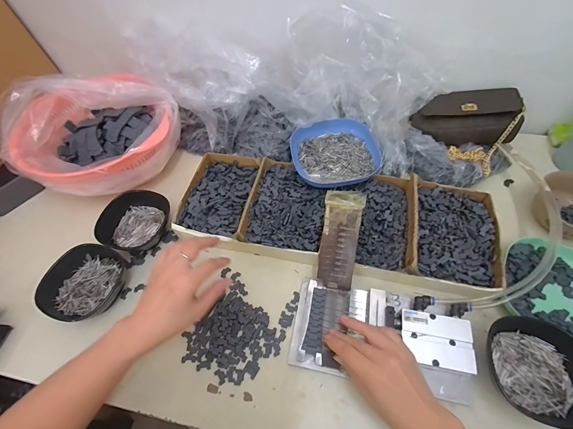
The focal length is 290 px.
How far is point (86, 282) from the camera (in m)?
0.405
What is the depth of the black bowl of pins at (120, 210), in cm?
48.6
